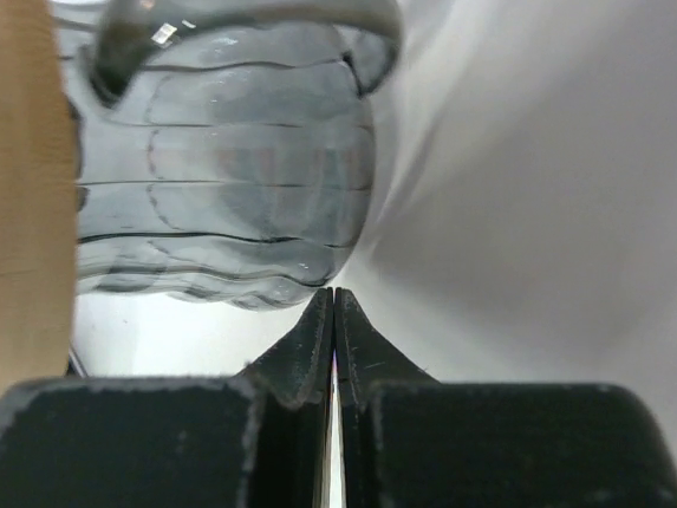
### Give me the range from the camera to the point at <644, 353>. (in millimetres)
104mm

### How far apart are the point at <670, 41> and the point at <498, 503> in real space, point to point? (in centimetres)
10.5cm

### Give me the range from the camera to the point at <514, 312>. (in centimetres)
12.3cm

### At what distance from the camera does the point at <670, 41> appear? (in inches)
3.7in

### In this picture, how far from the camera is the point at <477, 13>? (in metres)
0.118m

